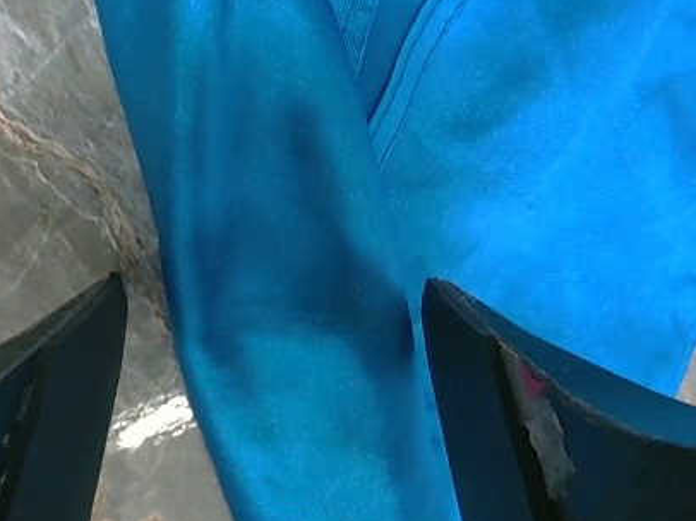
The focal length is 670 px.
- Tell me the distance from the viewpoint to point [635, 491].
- ~6.6 cm
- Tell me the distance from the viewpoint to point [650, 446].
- ~6.4 cm
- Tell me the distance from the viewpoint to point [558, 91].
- ~18.3 cm
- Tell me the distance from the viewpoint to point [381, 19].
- ~15.7 cm
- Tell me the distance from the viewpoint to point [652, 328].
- ~22.9 cm
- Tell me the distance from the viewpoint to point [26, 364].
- ~9.4 cm
